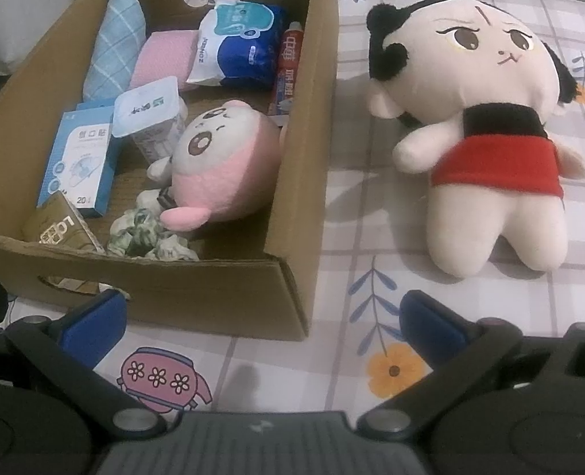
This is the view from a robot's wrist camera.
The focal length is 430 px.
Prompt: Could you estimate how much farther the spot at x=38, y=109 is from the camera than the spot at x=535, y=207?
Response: 12.6 centimetres

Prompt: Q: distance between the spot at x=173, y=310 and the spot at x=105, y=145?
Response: 16.7 centimetres

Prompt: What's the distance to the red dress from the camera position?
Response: 19.2 centimetres

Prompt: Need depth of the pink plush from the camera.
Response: 22.8 centimetres

